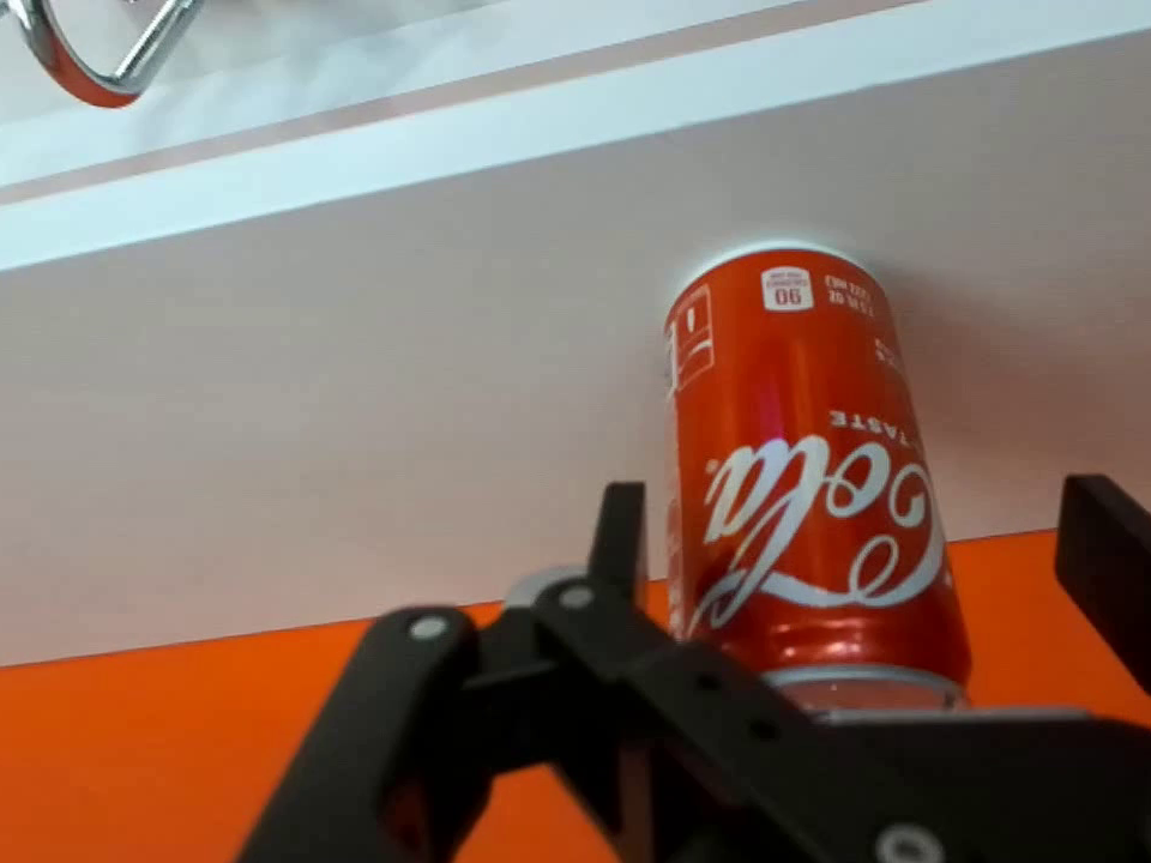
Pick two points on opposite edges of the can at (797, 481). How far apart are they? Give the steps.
Actual size ≈ 5.2 cm
Opposite edges: (675, 483), (931, 479)
Size in pixels = √((931 − 675)² + (483 − 479)²) = 256 px
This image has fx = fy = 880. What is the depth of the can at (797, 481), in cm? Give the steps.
Depth = focal length × actual size / size in pixels = 880 × 5.2 / 256 = 17.9 cm
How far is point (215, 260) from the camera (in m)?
0.202
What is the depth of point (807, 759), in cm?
8.0
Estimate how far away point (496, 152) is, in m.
0.187
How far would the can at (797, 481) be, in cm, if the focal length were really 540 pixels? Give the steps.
Depth = focal length × actual size / size in pixels = 540 × 5.2 / 256 = 11.0 cm
